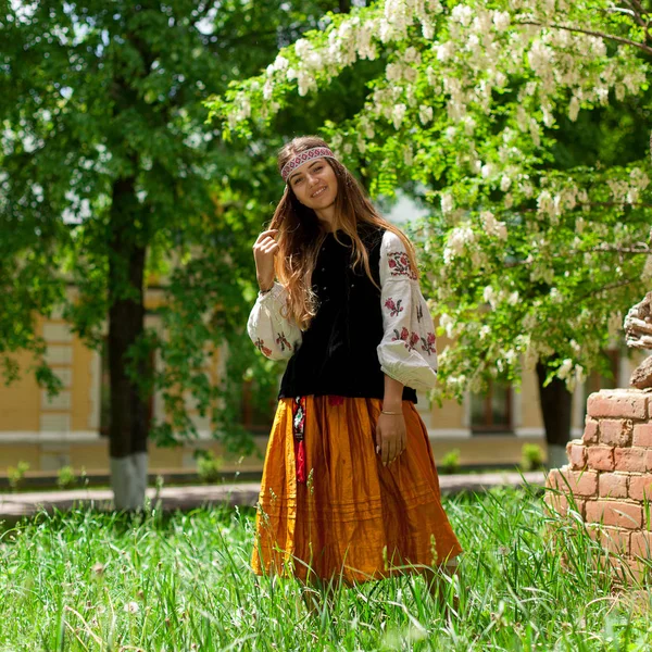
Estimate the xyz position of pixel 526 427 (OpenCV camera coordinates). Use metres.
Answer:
(4.60, 2.33, 22.55)

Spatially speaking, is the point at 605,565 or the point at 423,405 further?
the point at 423,405

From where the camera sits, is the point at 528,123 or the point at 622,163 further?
the point at 622,163

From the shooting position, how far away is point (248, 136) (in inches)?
277

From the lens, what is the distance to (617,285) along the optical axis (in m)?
6.57

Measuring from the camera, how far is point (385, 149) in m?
6.86

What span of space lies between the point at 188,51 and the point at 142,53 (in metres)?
1.23

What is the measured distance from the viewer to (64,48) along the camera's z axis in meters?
10.6

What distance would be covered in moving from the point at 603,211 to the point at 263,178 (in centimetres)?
546

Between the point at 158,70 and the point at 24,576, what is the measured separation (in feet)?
23.8

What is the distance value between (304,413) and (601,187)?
165 inches

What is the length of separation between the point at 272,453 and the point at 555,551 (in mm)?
1220

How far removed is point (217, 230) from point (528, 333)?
603cm

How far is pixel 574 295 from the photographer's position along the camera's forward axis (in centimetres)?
694

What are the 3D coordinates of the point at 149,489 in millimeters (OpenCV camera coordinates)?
(-2918, 2703, 16250)

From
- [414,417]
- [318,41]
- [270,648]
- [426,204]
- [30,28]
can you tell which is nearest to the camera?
[270,648]

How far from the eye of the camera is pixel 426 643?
109 inches

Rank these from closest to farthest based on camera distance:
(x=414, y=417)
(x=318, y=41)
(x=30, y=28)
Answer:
(x=414, y=417), (x=318, y=41), (x=30, y=28)

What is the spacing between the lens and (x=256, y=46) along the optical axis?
1157 centimetres

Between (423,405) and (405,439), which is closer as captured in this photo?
(405,439)

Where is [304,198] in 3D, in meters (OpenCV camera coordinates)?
(-0.07, -0.45, 3.43)

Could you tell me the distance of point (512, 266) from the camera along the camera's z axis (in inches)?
269

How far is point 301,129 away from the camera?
12.2 m
